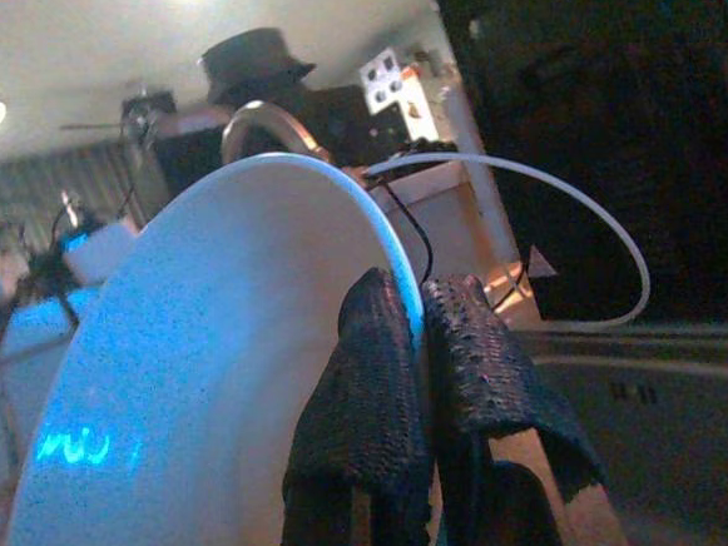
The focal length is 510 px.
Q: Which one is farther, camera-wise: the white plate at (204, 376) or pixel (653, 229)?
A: Pixel (653, 229).
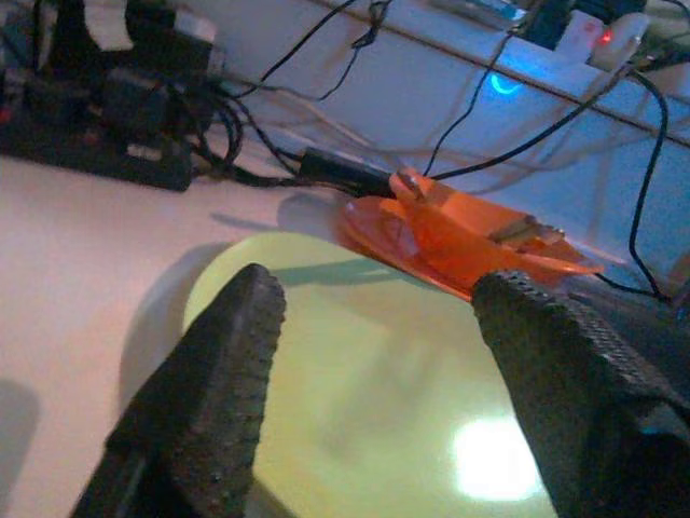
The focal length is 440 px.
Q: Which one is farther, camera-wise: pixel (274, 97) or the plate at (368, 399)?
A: Pixel (274, 97).
